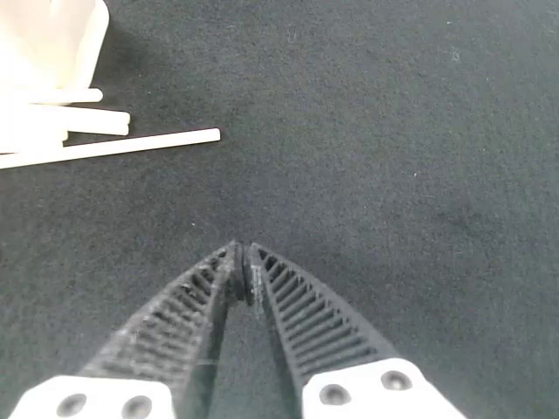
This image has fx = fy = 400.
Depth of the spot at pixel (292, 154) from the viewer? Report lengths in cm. ~19.5 cm
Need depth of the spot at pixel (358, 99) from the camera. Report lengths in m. ~0.214 m
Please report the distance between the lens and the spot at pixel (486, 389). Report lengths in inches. ~6.8 in
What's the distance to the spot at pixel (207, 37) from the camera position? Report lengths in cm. ~21.0 cm
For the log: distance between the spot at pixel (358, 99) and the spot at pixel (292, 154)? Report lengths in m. ~0.052 m
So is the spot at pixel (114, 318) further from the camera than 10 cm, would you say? Yep
